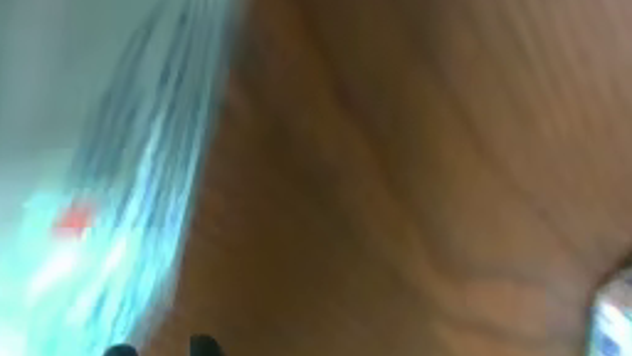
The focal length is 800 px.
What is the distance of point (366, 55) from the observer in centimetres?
20.3

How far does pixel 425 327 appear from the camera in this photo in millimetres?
298

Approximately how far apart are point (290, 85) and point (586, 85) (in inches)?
5.88

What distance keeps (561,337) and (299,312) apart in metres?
0.205

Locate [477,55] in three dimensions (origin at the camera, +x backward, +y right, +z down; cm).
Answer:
(-24.1, 4.5, -3.5)

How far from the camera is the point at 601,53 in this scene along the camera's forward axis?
29.7 cm

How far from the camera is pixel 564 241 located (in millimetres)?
351

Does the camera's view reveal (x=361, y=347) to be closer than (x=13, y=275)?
No

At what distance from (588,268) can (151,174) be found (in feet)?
0.930

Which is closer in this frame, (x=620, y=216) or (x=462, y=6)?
(x=462, y=6)

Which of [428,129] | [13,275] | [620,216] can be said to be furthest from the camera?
[620,216]

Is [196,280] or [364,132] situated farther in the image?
[364,132]

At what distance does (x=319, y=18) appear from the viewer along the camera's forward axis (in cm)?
18.5

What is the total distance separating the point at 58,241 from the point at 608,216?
0.293 metres

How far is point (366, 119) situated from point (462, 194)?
0.068 metres

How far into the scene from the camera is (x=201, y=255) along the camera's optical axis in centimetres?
19.2

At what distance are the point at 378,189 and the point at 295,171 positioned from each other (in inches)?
1.54

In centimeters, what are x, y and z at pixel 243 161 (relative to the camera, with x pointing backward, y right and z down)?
(-18.8, -1.7, -0.4)

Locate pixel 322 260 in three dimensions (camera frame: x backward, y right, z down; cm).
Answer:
(-23.1, 0.1, 2.3)

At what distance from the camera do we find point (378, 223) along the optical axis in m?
0.244

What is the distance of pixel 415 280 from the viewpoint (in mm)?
277

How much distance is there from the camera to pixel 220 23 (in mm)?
157

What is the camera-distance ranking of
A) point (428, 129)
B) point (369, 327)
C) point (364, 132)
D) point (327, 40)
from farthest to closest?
point (369, 327)
point (428, 129)
point (364, 132)
point (327, 40)
